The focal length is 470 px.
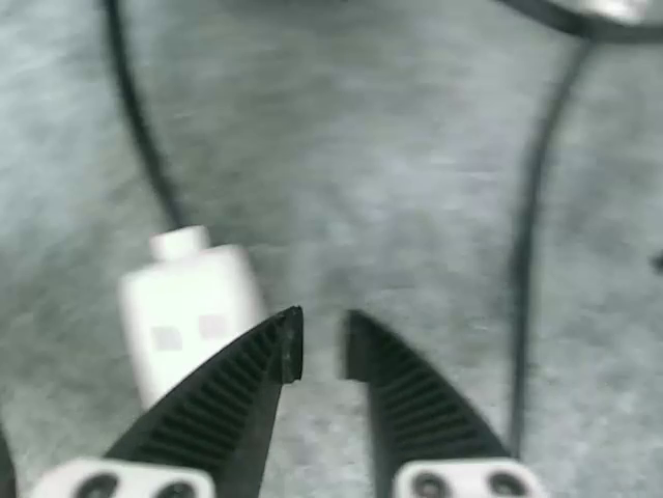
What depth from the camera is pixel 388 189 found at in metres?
0.125

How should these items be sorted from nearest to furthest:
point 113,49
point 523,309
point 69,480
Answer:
point 69,480
point 113,49
point 523,309

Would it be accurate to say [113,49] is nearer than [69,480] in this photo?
No

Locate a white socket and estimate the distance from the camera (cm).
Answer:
[192,312], 13.4 cm

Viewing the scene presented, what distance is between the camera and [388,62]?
115 mm

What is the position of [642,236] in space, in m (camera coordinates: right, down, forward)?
(0.083, -0.004, 0.129)

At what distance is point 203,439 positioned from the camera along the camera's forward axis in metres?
0.084

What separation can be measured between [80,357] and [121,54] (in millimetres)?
88

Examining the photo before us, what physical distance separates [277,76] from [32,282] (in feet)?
0.297

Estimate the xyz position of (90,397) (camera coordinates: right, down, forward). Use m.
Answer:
(-0.079, 0.046, 0.146)

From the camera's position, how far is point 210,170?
0.123 metres

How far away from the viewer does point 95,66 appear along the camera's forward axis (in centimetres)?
11.5

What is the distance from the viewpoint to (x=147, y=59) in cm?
11.4

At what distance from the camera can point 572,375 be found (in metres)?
0.144

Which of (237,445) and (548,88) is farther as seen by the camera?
(548,88)

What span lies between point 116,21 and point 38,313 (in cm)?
8.5

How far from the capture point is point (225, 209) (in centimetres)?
12.7

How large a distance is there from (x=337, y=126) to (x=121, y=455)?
0.086 m
